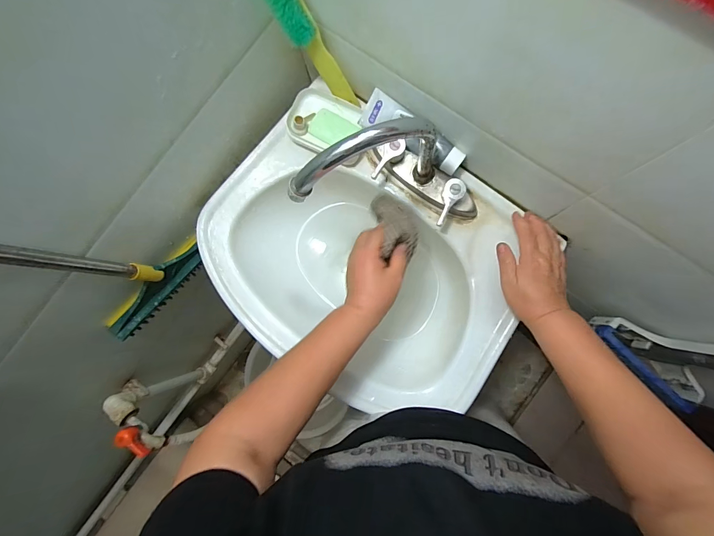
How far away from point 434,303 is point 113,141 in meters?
0.49

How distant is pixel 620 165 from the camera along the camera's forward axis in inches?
12.46

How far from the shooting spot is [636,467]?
1.011ft

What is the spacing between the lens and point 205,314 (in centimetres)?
90.5

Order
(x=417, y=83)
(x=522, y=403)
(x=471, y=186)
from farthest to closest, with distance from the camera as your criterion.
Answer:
(x=522, y=403), (x=471, y=186), (x=417, y=83)

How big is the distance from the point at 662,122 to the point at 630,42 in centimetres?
7.0

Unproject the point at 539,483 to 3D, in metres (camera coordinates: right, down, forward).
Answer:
(0.130, 0.153, 0.250)

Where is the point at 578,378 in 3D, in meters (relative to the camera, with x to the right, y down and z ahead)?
(0.229, 0.115, 0.364)

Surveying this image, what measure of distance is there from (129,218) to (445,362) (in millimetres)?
479

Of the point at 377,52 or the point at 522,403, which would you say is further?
the point at 522,403

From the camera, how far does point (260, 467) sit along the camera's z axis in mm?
304

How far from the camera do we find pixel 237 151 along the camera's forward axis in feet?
1.83

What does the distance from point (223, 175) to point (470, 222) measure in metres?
0.39

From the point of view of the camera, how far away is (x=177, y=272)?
559 millimetres

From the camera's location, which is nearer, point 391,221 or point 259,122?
point 391,221

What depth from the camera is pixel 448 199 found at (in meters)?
0.47

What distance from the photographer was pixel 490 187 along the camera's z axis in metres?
0.50

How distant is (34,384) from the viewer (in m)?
0.47

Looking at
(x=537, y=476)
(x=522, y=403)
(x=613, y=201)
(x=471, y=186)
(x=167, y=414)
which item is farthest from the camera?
(x=522, y=403)

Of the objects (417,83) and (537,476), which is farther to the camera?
(417,83)

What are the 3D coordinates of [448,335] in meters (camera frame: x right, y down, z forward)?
(0.142, 0.105, 0.543)

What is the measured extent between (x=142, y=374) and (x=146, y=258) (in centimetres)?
33.6

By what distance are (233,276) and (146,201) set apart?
0.516 ft
